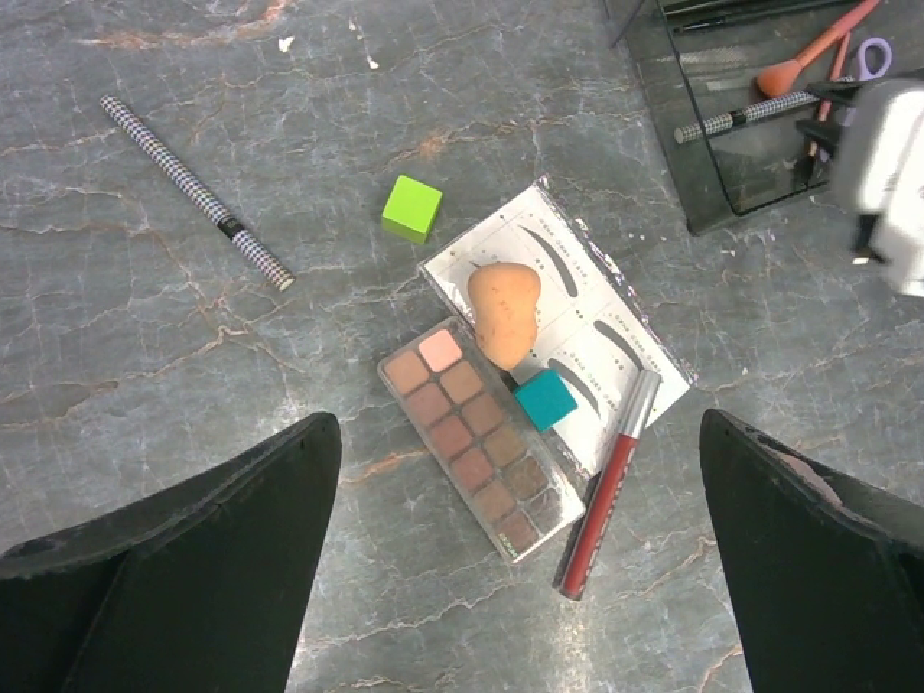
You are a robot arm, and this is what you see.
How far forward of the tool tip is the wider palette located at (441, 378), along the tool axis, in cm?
~12.0cm
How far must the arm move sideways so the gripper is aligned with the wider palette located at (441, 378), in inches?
left: 1.7in
